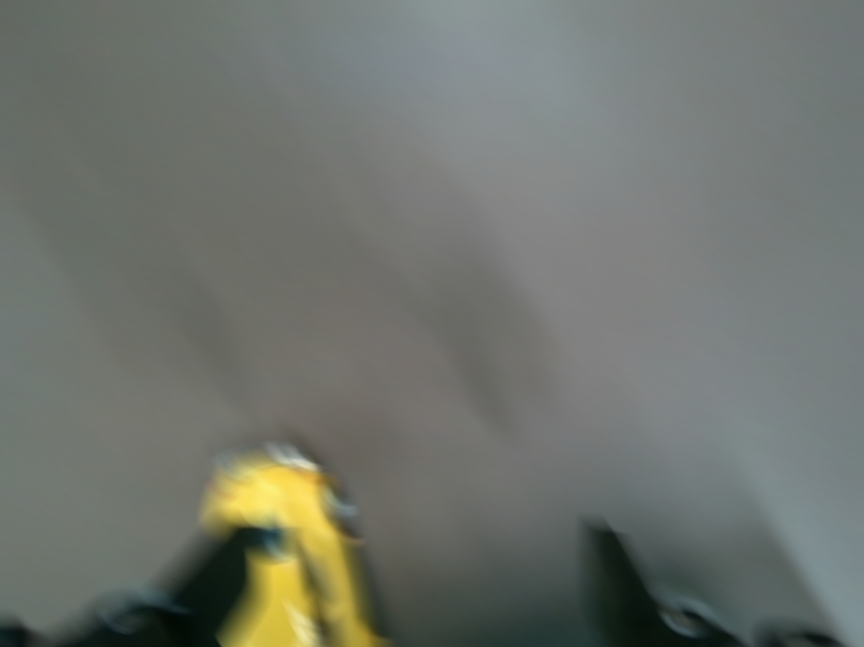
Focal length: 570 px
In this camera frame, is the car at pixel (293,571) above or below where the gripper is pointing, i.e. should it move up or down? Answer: down
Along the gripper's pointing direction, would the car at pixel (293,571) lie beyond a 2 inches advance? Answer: no
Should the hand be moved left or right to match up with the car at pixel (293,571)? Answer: left
